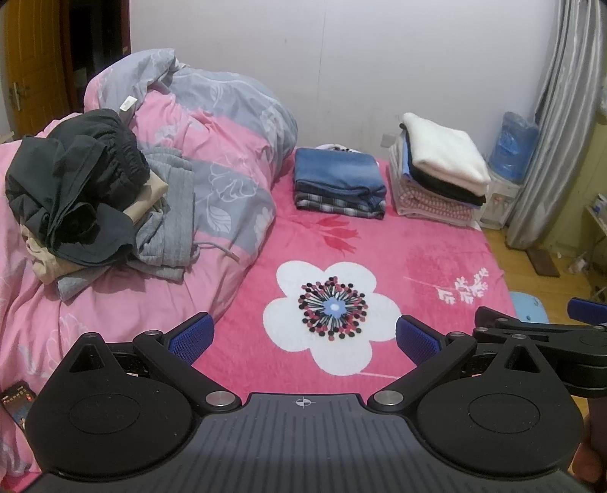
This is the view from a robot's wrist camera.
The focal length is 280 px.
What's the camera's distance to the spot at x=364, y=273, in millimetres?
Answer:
563
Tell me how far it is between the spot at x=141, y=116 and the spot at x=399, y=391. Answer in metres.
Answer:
0.620
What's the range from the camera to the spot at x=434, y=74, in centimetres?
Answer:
119.3
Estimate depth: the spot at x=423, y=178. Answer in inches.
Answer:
24.2
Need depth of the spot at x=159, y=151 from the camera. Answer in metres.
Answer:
0.455
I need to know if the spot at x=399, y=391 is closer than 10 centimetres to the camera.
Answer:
Yes.
